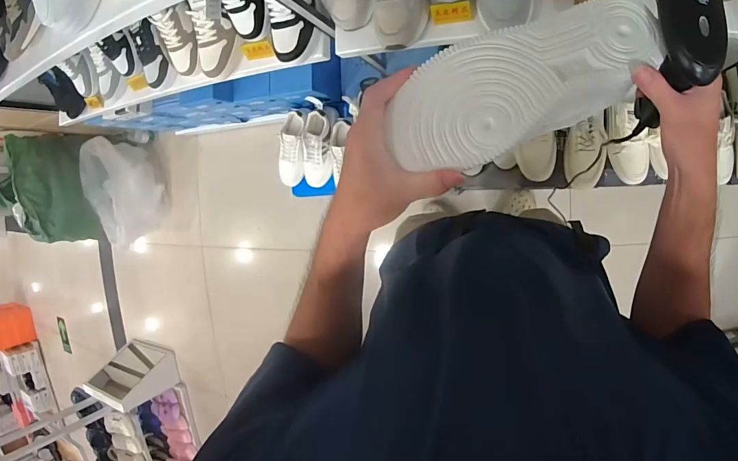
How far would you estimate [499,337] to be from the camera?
11.13 inches

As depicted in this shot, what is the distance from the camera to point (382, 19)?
68.6cm

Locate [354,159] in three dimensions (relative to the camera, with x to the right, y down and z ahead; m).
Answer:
(-0.013, -0.061, 0.364)

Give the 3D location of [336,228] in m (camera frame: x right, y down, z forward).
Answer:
(-0.029, -0.002, 0.380)

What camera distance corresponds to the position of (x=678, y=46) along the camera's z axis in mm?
237

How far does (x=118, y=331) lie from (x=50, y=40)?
2.233m

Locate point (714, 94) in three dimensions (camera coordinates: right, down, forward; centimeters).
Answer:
(29.3, -10.8, 25.6)

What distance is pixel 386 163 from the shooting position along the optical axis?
1.160 ft

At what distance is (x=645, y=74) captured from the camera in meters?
0.264

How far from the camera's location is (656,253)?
0.362 meters

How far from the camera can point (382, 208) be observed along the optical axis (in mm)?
361

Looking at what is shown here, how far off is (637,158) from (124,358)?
275.1 cm

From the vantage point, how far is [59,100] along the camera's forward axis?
107.8 centimetres

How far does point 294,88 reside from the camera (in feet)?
4.028
